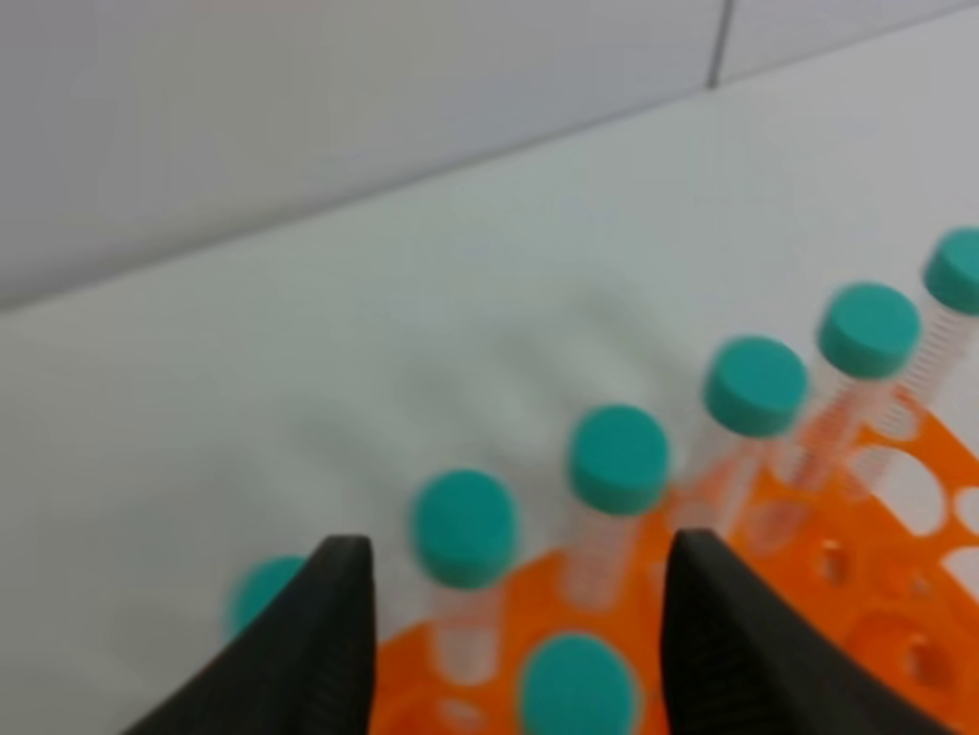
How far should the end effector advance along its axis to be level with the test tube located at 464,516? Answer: It's 2.1 in.
